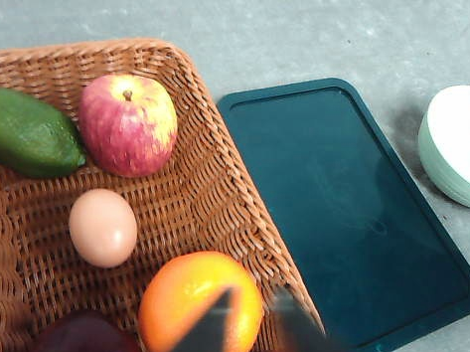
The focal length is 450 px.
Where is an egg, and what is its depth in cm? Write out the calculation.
Position in the image: (102, 227)
Endpoints: (103, 189), (103, 267)
Apparent size = 267 − 189 = 78 px
Physical size ≈ 5.5 cm
Distance = focal length × physical size / apparent size = 450 × 5.5 / 78 = 31.7 cm
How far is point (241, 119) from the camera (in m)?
0.44
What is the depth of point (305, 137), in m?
0.45
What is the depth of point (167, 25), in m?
0.49
